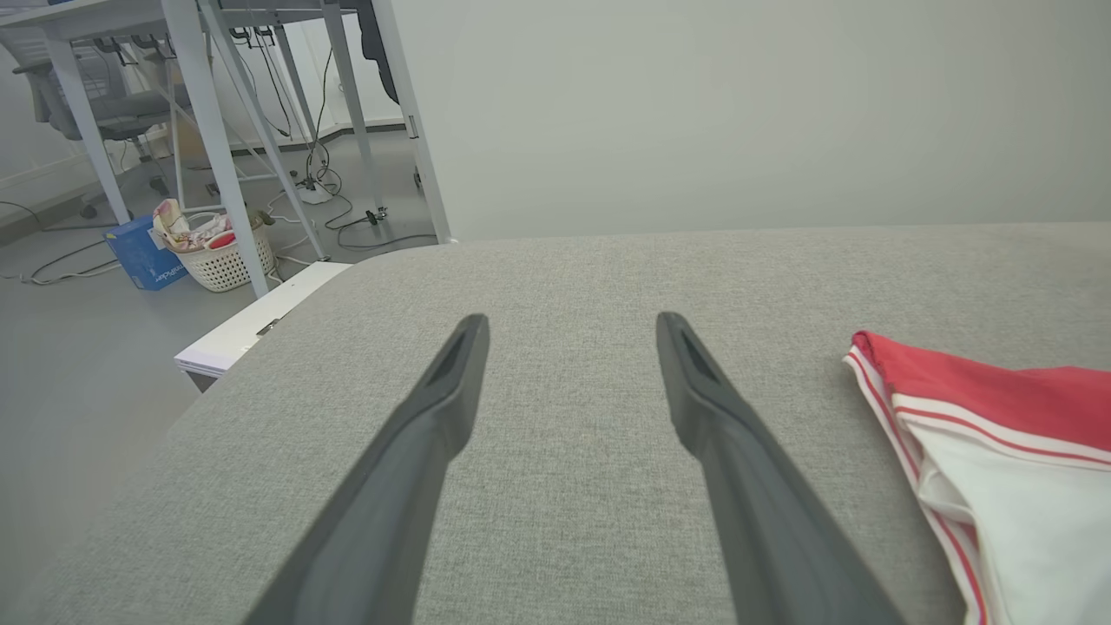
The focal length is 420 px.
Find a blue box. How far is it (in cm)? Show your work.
Position in the image: (152, 266)
Opposite edges: (126, 223), (165, 285)
Size in pixels = sqrt((165 - 126)^2 + (285 - 223)^2) = 73 px
Real size ≈ 21.7 cm
Distance = focal length * real size / size in pixels = 420 * 21.7 / 73 = 124.8 cm
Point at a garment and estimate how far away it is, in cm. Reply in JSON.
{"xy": [996, 430], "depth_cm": 19.1}
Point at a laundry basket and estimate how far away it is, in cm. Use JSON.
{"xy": [213, 266], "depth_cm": 122.0}
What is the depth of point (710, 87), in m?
0.561
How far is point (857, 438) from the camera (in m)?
0.212
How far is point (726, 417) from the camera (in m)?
0.073
